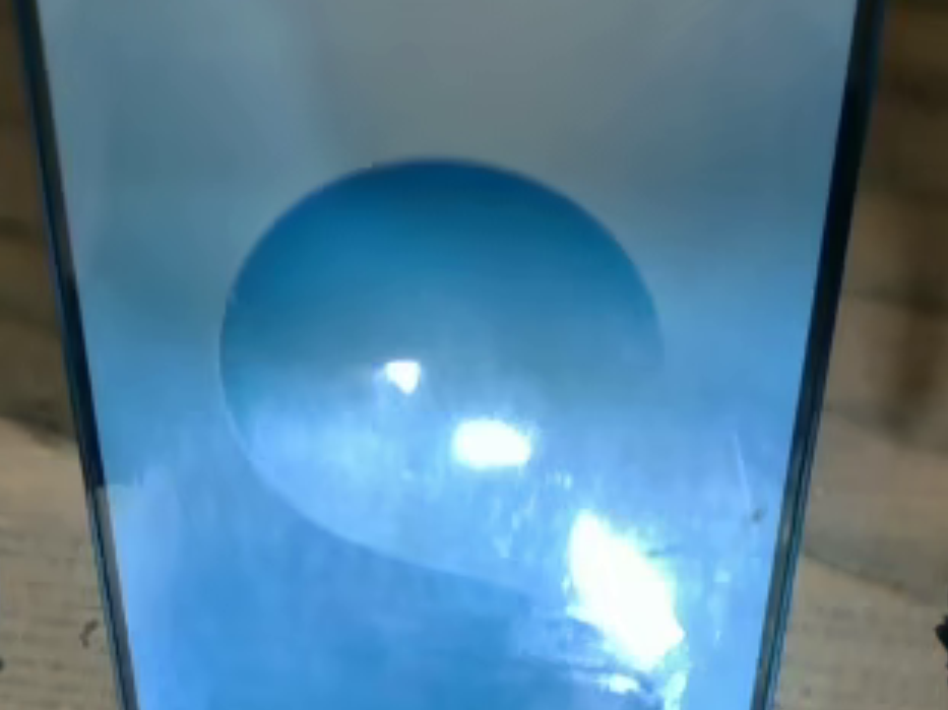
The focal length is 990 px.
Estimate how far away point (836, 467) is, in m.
0.113
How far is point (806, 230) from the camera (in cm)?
9.5
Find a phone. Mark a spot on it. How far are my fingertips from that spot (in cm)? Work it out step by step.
Where the fingertips would meet: at (466, 579), depth ≈ 9.5 cm
Phone: at (452, 71), depth ≈ 9.0 cm
Ahead = object depth - fingertip depth = 9.0 - 9.5 = -0.5 cm
Right of the fingertips ≈ -0.1 cm
Down from the fingertips ≈ -4.8 cm
Straight-line distance = √(ahead² + right² + down²) = √((-0.5)² + (-0.1)² + (-4.8)²) = 4.8 cm
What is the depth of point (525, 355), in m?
0.098
